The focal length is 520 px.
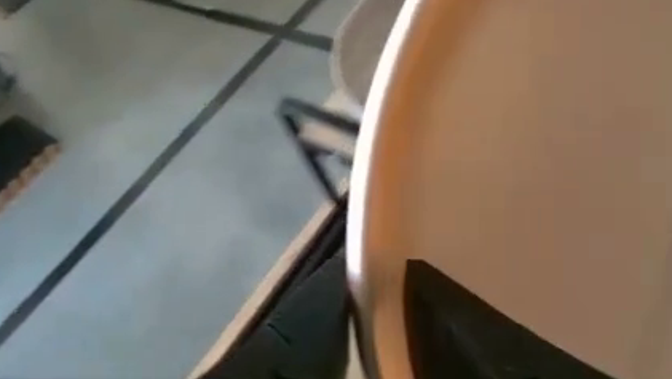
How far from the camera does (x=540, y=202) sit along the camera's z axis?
116 millimetres

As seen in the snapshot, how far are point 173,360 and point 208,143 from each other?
2.662ft

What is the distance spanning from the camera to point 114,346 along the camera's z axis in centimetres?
152.3

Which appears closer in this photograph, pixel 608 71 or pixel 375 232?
pixel 375 232

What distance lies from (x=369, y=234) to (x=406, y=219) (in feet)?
0.040

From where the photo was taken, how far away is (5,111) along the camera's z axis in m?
2.475

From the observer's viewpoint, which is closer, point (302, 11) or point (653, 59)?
point (653, 59)

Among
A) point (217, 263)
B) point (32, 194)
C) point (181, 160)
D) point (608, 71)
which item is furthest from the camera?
point (32, 194)

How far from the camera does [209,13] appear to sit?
2.461 m

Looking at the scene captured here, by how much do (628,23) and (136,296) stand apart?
5.518 ft

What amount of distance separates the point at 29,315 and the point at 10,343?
0.096 meters

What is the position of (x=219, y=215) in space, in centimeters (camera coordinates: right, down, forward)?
(-38.2, 8.4, 170.0)

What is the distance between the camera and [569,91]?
0.117 meters

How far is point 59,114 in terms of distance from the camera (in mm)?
2325

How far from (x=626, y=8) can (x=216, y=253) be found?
1.572m

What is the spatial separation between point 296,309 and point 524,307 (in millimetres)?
60

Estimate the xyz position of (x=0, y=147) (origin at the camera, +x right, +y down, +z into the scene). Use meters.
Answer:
(-1.486, -0.184, 2.278)

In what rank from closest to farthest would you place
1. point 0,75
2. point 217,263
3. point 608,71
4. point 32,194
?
point 608,71
point 217,263
point 32,194
point 0,75

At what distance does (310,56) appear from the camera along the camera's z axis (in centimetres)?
204.8

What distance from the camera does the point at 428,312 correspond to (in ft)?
0.279

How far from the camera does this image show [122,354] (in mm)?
1496

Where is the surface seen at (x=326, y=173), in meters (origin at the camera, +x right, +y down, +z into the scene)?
(-0.007, -0.012, 0.396)
